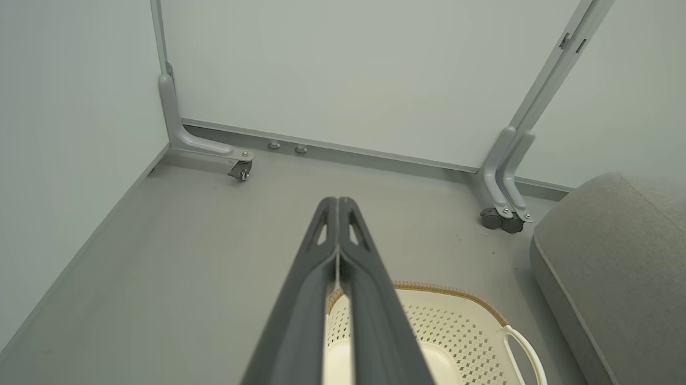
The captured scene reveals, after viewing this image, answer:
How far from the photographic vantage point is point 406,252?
747mm

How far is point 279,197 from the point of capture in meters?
0.796

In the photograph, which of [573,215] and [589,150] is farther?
[589,150]

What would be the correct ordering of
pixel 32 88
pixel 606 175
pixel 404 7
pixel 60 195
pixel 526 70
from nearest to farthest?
pixel 32 88
pixel 60 195
pixel 606 175
pixel 404 7
pixel 526 70

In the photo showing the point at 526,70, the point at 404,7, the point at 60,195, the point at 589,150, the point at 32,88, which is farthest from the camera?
the point at 589,150

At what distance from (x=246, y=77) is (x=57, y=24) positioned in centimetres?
43.7

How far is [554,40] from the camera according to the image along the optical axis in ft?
2.412

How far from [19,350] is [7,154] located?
340 mm

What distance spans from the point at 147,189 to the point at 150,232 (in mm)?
144

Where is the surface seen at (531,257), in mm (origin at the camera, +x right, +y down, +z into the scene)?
(445, 154, 718)

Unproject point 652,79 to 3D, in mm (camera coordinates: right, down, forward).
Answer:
(831, -305, 792)

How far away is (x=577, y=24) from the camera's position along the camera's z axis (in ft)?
2.346

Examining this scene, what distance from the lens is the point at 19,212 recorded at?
342 mm

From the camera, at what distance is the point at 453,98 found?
0.823 m

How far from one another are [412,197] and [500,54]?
437 mm

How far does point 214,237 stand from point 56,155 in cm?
33.1

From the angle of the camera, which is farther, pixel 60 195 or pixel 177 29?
pixel 177 29

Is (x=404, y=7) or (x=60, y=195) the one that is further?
(x=404, y=7)

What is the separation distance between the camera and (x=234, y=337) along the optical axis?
20.35 inches

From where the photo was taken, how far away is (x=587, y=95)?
2.705 ft

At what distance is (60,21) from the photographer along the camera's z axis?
352mm

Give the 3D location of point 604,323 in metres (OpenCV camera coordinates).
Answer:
(0.443, 0.222, 0.506)

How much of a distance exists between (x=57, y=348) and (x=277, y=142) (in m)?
0.697
